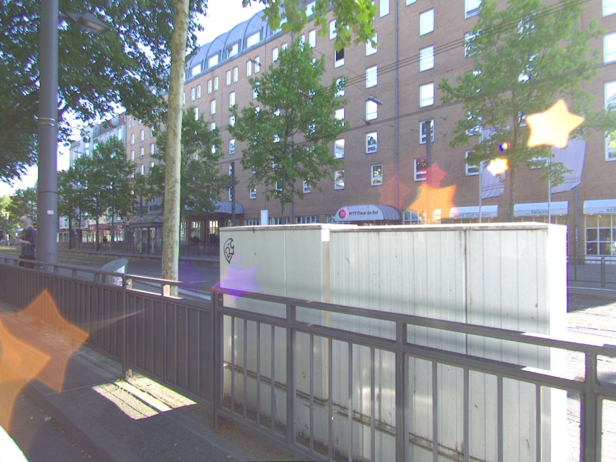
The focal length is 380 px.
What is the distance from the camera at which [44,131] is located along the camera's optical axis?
5788 mm

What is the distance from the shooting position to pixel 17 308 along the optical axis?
6136 mm

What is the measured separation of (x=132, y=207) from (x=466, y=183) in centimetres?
3138

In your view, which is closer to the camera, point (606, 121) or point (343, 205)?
point (606, 121)

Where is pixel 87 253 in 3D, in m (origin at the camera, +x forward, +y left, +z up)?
(37.51, 22.23, -2.18)

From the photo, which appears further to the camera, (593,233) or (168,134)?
(593,233)

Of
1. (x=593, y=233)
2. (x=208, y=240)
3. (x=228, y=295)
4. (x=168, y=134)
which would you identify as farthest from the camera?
(x=208, y=240)

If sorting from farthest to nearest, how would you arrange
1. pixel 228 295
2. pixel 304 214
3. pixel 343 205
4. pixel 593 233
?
pixel 304 214 → pixel 343 205 → pixel 593 233 → pixel 228 295

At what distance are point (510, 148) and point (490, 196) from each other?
1035cm

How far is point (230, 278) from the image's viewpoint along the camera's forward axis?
51.8 feet

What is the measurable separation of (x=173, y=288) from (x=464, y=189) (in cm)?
2337

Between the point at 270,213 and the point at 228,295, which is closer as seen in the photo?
the point at 228,295

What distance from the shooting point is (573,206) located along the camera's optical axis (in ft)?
78.6

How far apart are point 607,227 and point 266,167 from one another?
65.5ft

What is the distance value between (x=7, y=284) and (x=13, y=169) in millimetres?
36750

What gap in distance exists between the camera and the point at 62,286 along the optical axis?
4.71 m

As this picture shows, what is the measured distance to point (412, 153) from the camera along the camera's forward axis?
30.6 m

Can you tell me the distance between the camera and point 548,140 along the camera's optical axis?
43.6 ft

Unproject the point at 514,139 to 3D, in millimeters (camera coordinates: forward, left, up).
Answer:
(15826, -8254, 3538)

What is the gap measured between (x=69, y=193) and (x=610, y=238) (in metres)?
60.3

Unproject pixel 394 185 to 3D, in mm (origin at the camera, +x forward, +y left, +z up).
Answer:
(31524, -6991, 3572)

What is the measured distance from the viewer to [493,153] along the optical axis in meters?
14.1

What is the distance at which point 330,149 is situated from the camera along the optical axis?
19513 millimetres
